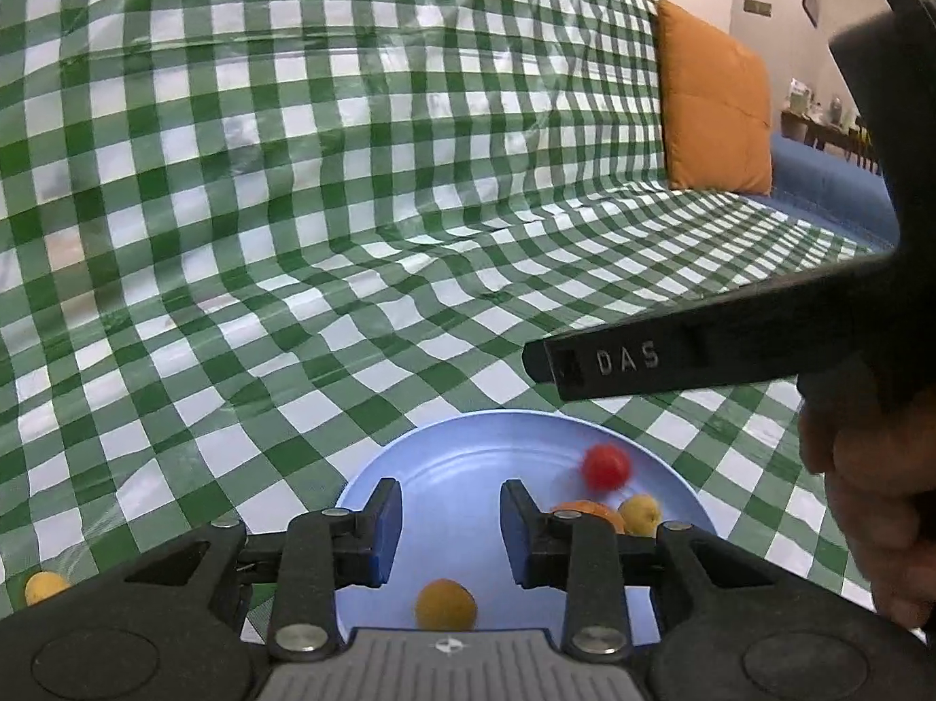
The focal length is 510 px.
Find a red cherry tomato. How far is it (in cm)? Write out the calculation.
Pixel: (604, 468)
Opposite edges: (605, 443), (605, 491)
Apparent size = 491 - 443 = 48 px
Actual size ~ 2.7 cm
Distance from the camera = focal length * actual size / apparent size = 510 * 2.7 / 48 = 28.7 cm
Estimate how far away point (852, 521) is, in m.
0.098
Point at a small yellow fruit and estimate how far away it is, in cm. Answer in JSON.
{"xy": [442, 615], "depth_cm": 18.7}
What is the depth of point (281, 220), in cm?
46.2
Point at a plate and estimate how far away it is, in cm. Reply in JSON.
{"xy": [453, 465], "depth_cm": 28.8}
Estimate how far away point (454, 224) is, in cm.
59.8
